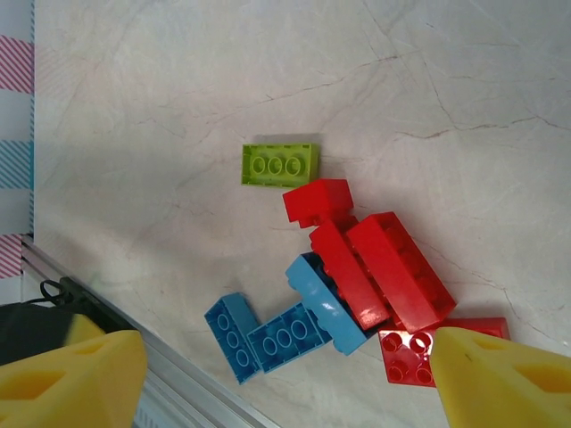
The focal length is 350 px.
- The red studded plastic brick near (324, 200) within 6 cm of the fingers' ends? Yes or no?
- no
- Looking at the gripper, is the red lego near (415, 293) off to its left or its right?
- right
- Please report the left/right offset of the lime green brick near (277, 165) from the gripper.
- 0.6 cm to the left
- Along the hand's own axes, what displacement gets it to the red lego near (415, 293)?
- 6.6 cm to the right; 4.1 cm down; 7.3 cm forward
